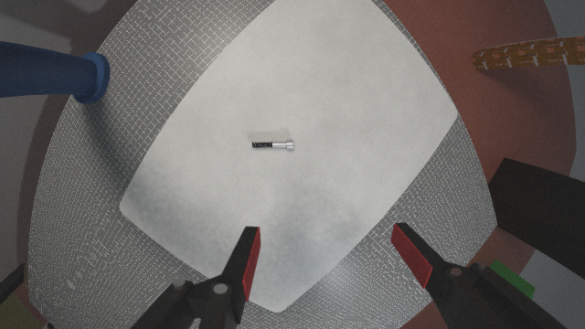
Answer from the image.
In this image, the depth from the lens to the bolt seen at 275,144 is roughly 31.2 cm.
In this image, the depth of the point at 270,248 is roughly 36.1 cm.
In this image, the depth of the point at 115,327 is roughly 36.9 cm.
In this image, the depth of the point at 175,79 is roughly 28.2 cm.
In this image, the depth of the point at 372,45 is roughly 30.9 cm.
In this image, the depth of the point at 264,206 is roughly 34.3 cm.
